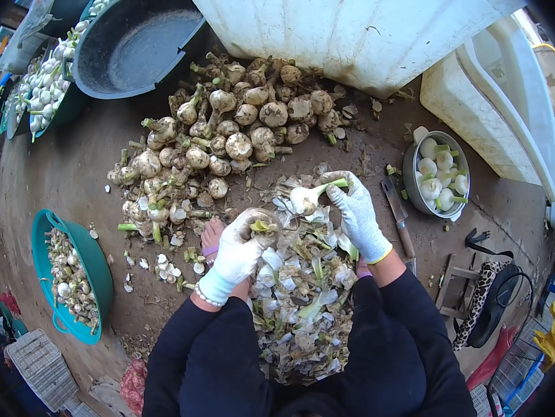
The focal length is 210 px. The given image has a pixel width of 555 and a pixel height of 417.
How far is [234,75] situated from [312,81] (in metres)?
0.186

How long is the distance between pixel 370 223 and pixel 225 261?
21.8 cm

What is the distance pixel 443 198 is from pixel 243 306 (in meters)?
0.578

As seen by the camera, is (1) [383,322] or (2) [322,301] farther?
(2) [322,301]

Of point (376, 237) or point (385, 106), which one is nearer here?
point (376, 237)

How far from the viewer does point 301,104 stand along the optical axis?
0.422 meters

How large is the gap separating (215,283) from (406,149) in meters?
0.575

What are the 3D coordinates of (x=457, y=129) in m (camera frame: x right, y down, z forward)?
(0.580, -0.252, 0.465)

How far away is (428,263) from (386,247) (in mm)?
399

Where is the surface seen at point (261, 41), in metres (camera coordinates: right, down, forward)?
(-0.032, -0.376, 0.374)

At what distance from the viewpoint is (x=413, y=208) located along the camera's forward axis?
0.525 metres

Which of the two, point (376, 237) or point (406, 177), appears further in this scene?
point (406, 177)

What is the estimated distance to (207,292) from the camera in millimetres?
279

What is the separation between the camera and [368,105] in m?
0.508

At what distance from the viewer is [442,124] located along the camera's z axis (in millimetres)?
490

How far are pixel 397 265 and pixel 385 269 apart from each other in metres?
0.024

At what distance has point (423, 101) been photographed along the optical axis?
46.7 centimetres

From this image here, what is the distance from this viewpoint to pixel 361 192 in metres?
0.320

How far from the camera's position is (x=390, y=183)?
1.704 feet

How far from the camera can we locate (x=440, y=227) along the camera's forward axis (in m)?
0.527

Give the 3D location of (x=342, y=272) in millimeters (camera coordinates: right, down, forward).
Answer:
(167, 162, 512)

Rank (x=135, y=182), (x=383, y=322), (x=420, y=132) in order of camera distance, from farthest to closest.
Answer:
1. (x=135, y=182)
2. (x=420, y=132)
3. (x=383, y=322)

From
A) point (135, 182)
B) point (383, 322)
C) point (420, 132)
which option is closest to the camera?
point (383, 322)
